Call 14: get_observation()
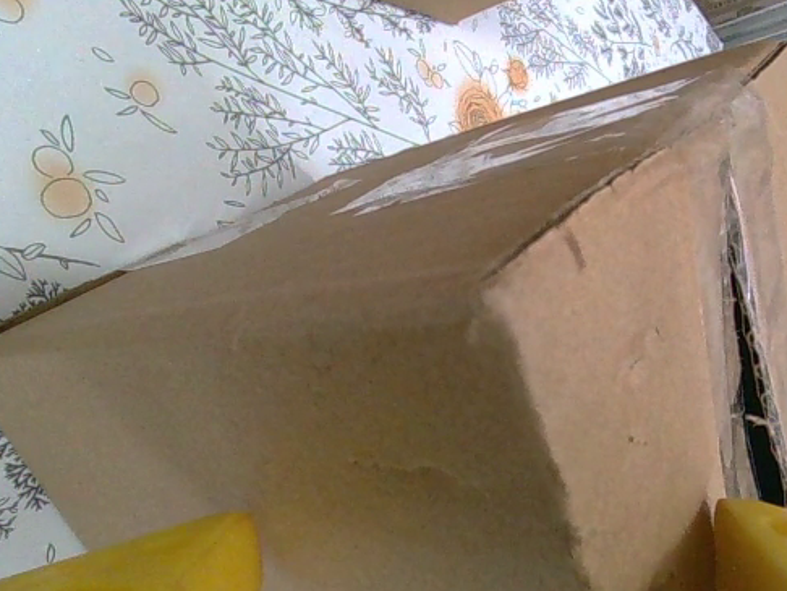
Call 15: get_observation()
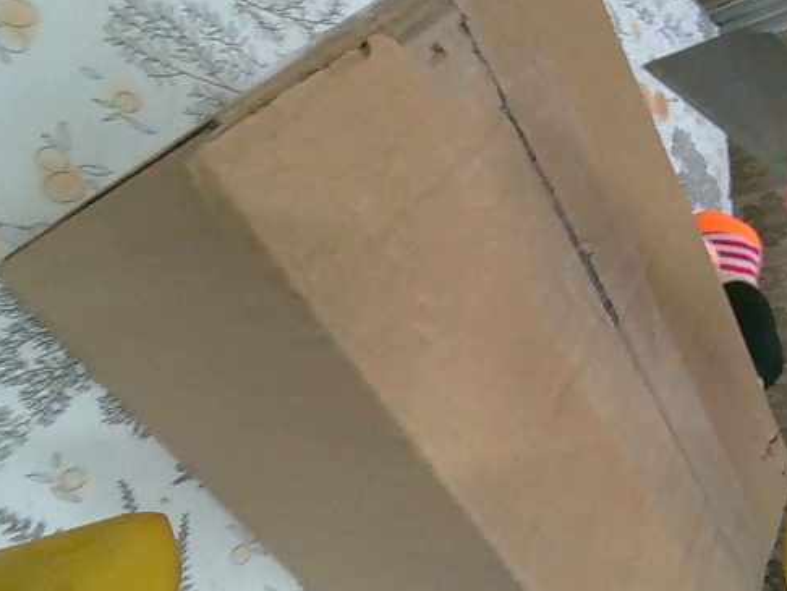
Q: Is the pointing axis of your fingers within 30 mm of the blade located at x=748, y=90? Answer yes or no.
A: no
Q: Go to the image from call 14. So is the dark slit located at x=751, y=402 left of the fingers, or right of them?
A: right
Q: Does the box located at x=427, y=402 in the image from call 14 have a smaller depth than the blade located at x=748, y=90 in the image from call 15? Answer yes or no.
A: yes
